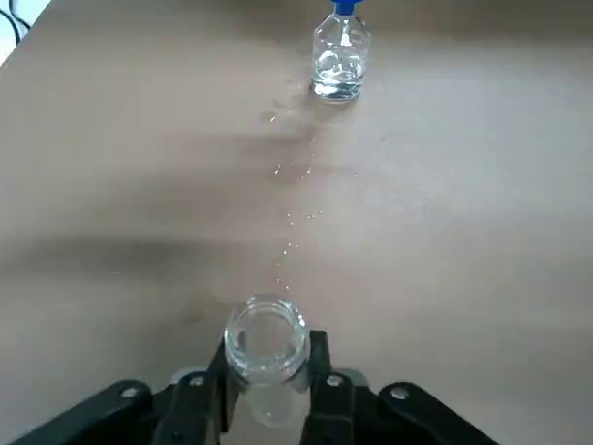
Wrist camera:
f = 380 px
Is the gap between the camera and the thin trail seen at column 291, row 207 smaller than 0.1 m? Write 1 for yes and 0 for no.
0
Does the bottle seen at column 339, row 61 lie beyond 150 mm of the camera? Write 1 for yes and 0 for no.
1
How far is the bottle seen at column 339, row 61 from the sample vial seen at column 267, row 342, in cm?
about 32.3 cm
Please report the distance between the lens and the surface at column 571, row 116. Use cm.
about 39.9 cm
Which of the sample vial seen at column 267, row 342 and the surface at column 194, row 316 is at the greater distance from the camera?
the surface at column 194, row 316
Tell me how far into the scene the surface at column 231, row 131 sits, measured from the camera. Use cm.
about 38.5 cm
